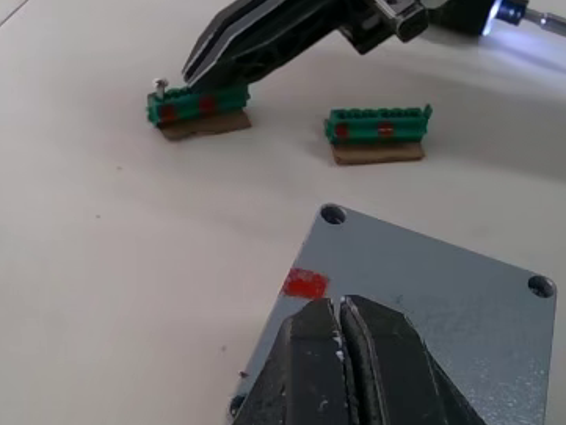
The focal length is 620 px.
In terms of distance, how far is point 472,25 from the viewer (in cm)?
33.3

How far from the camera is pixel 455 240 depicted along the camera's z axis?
24.3cm

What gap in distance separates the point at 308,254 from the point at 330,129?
0.350 feet

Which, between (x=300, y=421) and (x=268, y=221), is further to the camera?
(x=268, y=221)

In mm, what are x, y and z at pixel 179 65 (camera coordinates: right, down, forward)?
(-48, -68, 293)

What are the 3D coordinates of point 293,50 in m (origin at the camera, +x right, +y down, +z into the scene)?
(0.004, -0.065, 0.258)

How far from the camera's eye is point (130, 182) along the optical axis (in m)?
0.240

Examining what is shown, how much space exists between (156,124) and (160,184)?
3.0 centimetres

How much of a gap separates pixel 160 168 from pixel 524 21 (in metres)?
0.238

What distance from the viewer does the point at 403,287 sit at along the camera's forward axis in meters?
0.158

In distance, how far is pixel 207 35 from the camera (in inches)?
10.18

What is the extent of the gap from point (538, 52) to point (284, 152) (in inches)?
6.70

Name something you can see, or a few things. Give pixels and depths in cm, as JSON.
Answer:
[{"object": "black electric screwdriver", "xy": [500, 13], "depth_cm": 34.0}, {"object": "flat grey lid", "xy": [442, 325], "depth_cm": 15.1}, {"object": "small green strip", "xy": [196, 110], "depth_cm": 26.0}]

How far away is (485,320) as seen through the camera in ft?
0.507

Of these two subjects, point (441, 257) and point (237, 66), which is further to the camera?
point (237, 66)

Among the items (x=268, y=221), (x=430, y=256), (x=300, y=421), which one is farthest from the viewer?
(x=268, y=221)

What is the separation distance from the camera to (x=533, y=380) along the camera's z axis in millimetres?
145

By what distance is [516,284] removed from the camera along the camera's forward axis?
0.164m
